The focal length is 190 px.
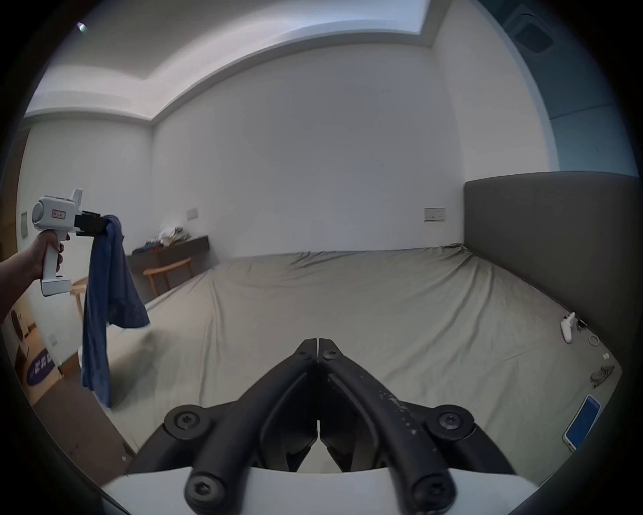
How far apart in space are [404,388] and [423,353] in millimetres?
123

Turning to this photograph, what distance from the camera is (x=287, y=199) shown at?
1.45 meters

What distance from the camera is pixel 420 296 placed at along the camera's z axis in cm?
67.2

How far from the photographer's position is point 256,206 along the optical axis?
151.4 cm

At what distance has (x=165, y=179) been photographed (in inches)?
64.19

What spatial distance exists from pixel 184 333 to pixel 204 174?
1601 mm

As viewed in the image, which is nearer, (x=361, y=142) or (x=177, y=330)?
(x=177, y=330)

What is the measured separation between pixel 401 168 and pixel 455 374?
1.34m

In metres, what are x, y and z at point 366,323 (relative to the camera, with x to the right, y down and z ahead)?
(0.140, 0.207, 0.567)

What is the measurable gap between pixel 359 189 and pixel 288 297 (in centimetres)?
95.7

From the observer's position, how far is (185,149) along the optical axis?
4.905 feet

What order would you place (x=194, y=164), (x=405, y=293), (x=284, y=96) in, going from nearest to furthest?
(x=405, y=293) < (x=284, y=96) < (x=194, y=164)

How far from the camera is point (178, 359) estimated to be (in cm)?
41.5

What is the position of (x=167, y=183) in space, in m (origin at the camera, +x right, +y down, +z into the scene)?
(-1.808, -0.876, 1.638)

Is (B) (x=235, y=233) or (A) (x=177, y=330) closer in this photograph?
(A) (x=177, y=330)

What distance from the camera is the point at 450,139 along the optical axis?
1.07m

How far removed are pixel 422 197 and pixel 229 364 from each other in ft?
4.92

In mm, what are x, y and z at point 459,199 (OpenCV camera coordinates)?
(1074, -455, 1181)

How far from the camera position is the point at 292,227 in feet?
4.93

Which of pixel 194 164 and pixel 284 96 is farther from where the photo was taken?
pixel 194 164

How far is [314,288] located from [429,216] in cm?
105.2

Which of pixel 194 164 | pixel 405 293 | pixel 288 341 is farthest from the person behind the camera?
pixel 194 164

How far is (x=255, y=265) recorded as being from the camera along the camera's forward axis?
135.9 centimetres
